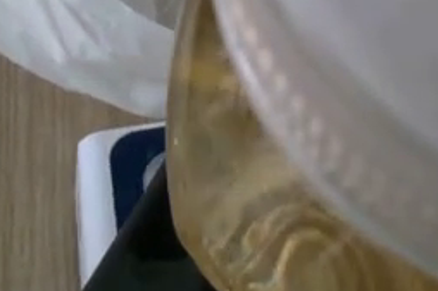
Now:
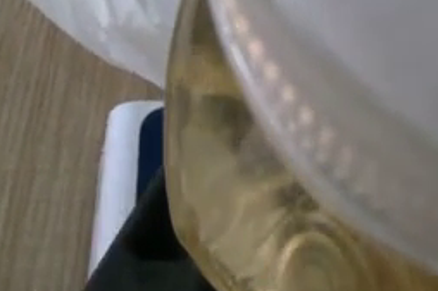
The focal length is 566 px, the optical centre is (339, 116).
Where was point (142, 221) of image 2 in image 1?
on the gripper
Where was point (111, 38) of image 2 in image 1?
[66, 69]
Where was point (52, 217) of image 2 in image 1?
[38, 245]
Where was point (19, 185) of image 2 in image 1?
[0, 219]
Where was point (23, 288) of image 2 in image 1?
out of view
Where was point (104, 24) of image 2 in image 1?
[57, 56]
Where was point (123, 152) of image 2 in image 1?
[96, 180]
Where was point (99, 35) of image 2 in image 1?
[53, 66]
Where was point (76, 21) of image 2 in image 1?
[28, 53]
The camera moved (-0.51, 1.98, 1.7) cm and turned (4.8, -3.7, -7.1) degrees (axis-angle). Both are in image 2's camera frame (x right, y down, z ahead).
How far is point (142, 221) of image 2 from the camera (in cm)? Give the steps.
Same point in image 1: it moves with the camera, so can't triangulate
Depth by eye ≈ 8.7 cm
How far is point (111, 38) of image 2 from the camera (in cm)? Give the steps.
Same point in image 1: (66, 69)
Lens distortion: small
Without the rotation = (66, 69) rotated by (-4.8, 3.7, 7.1) degrees = (116, 87)
Shift in y = 87 - 38 = 49 px
Pixels from centre = 87 - 116 = -29 px
Depth = (focal length * move down - pixels from centre * move ahead) / shift = (566 * 1.98 - (-29) * 1.7) / 49 = (1120.68 - (-49.3)) / 49 = 1169.98 / 49 = 23.9 cm
